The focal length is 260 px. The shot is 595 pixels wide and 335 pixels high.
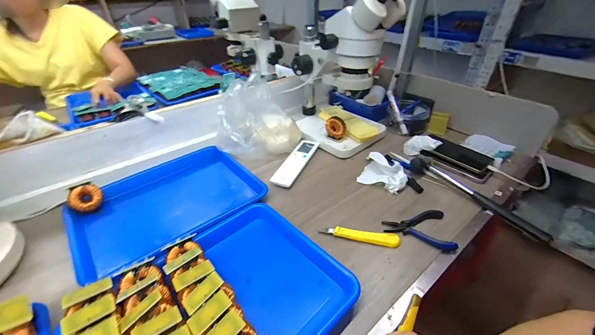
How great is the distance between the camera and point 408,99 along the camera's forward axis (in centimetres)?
82.1

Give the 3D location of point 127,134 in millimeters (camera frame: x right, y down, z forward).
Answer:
(-381, -74, 589)

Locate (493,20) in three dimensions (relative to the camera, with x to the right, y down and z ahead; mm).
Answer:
(815, -614, 1097)

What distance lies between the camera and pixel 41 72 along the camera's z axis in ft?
3.172

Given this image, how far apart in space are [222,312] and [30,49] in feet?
4.050

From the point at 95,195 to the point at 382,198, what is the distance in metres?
0.579

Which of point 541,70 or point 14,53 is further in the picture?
point 541,70

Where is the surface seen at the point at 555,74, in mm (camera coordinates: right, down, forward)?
(993, -359, 1010)

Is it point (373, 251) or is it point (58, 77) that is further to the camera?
point (58, 77)

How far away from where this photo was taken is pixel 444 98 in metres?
0.819

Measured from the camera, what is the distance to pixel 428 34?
1275 millimetres

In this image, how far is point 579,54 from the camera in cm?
100.2

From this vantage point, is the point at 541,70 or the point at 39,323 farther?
the point at 541,70

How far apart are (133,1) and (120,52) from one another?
136.9 centimetres

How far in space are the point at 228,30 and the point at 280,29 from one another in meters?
1.661

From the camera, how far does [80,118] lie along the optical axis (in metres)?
0.787

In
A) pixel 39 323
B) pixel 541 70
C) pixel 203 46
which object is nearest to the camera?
pixel 39 323

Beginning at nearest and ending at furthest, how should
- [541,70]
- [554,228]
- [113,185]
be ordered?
[113,185] < [541,70] < [554,228]

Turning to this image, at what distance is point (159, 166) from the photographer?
61.2cm

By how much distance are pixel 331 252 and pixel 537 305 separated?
59.63 inches

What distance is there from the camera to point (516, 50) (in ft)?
3.573

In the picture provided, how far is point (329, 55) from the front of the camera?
0.639m

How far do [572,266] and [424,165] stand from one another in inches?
47.27
